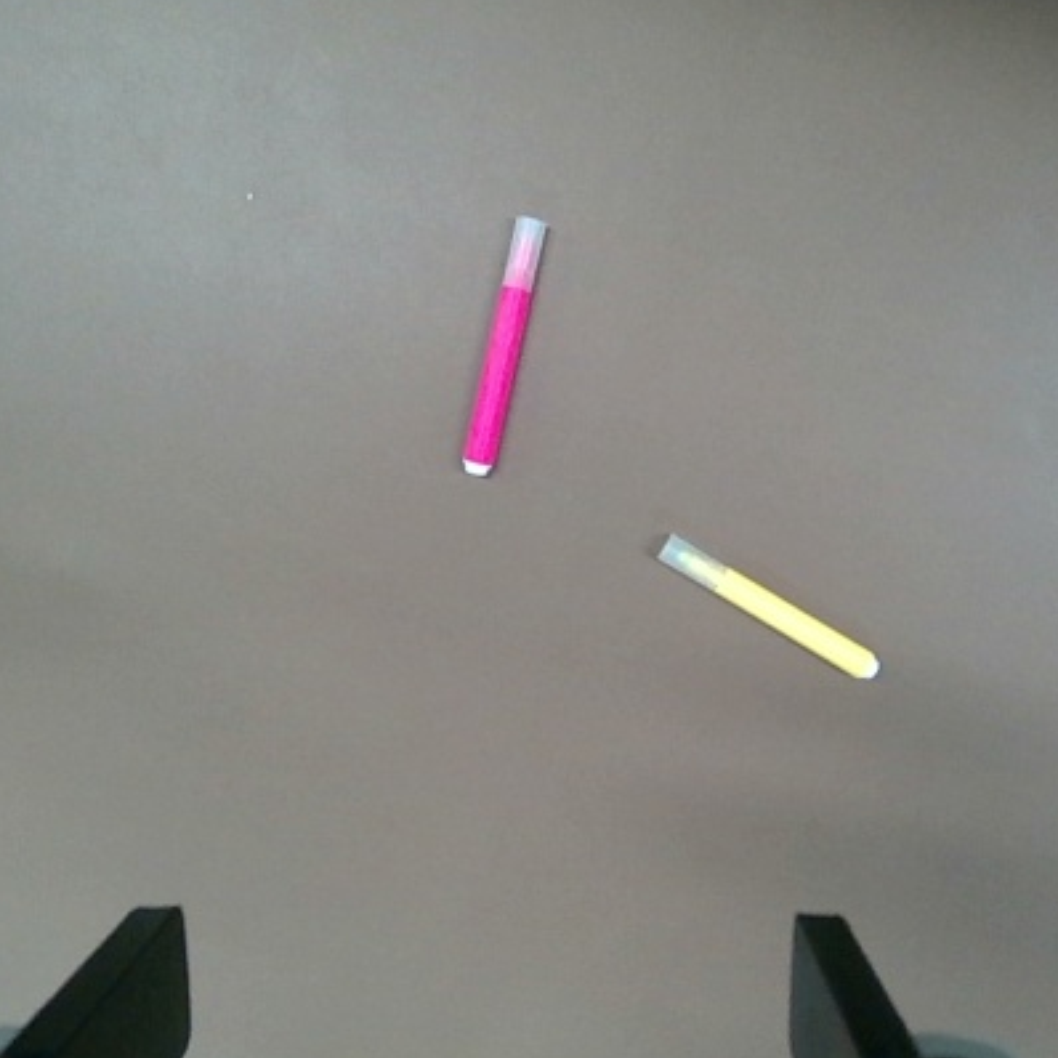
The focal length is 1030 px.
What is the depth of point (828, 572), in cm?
55.2
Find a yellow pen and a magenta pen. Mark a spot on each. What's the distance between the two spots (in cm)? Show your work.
Yellow pen: at (769, 610), depth ≈ 55.2 cm
Magenta pen: at (503, 352), depth ≈ 53.3 cm
Difference across the image ≈ 19.5 cm
Depth difference = 55.2 - 53.3 = 1.9 cm
Straight-line distance = √(difference across the image² + depth difference²) = √(19.5² + 1.9²) = 19.6 cm
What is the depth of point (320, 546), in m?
0.561
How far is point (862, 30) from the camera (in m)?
0.508
